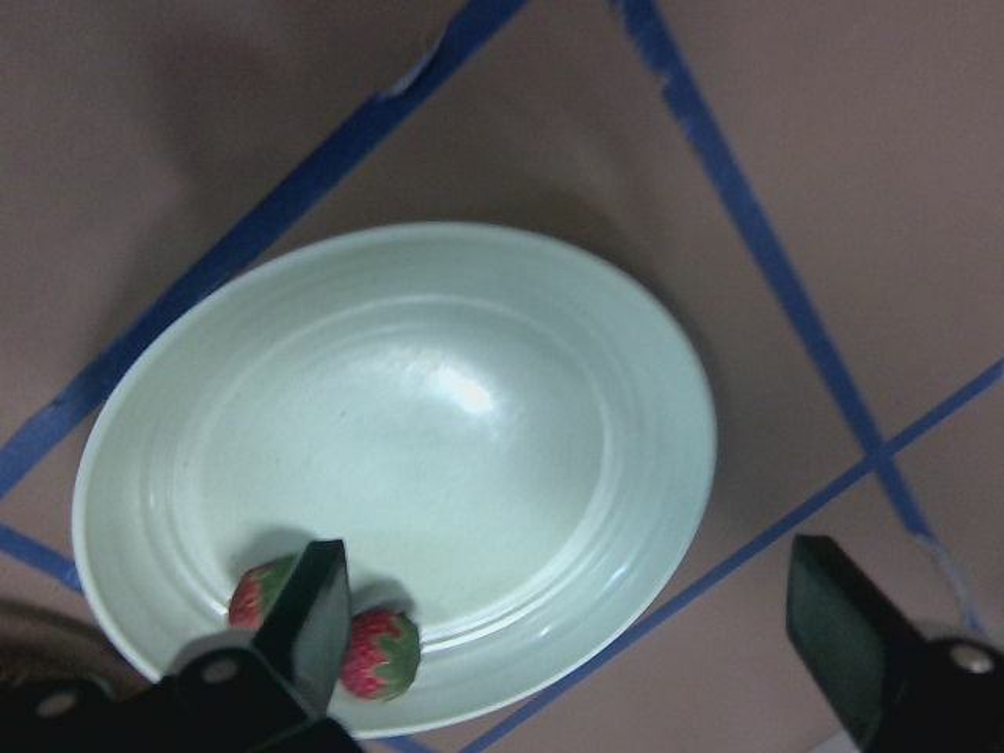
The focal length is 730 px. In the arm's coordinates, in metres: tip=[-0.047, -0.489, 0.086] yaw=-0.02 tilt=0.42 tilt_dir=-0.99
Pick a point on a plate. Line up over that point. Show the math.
Plate: pixel (465, 400)
Where the gripper would land: (491, 367)
Gap right in the picture ≈ -0.009 m
Gap up in the picture ≈ -0.011 m
Picture right, in the arm's axes = (cos(yaw), sin(yaw)) = (cos(-0.02), sin(-0.02)) = (1.000, -0.020)
Picture up, in the arm's axes = (-sin(yaw), cos(yaw)) = (0.020, 1.000)
Move = gap right × picture right + gap up × picture up = -0.009 × (1.000, -0.020) + (-0.011) × (0.020, 1.000) = (-0.009, -0.011) m
Goal = tip + move = (-0.047, -0.489) + (-0.009, -0.011) = (-0.056, -0.500) m
Length of the move = √((-0.009)² + (-0.011)²) = 0.014 m
Lined up already (within 0.02 m)? 0.014 < 0.02, so yes
